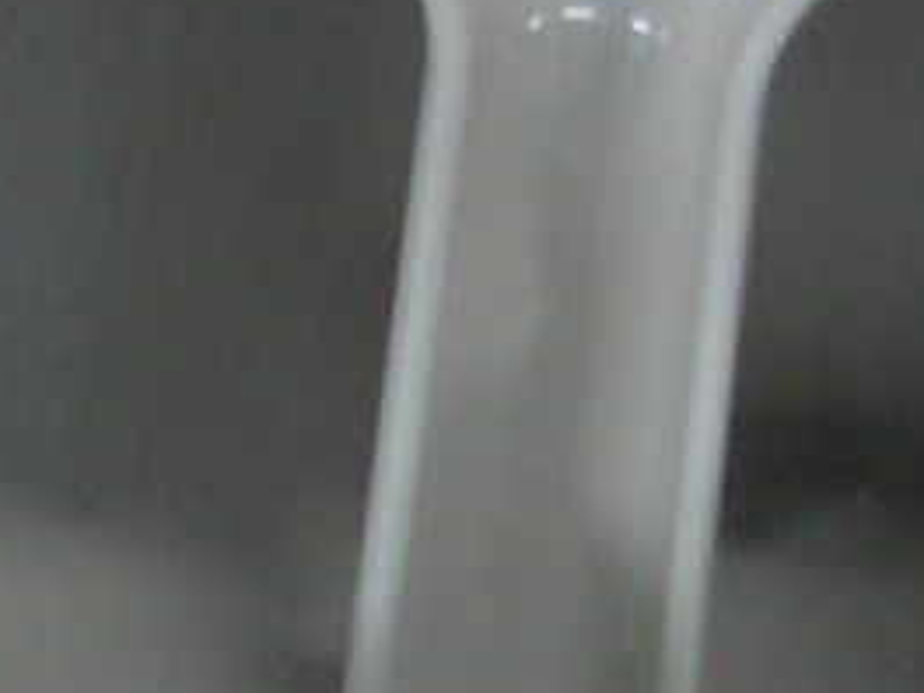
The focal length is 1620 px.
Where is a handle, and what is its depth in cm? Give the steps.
Pixel: (544, 491)
Edge pixels: (358, 605), (699, 637)
Size in pixels = sqrt((699 - 358)^2 + (637 - 605)^2) = 342 px
Real size ≈ 3.8 cm
Distance = focal length * real size / size in pixels = 1620 * 3.8 / 342 = 18.0 cm
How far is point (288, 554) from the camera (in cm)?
22.3
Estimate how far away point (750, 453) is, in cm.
21.6
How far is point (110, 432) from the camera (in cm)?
22.3
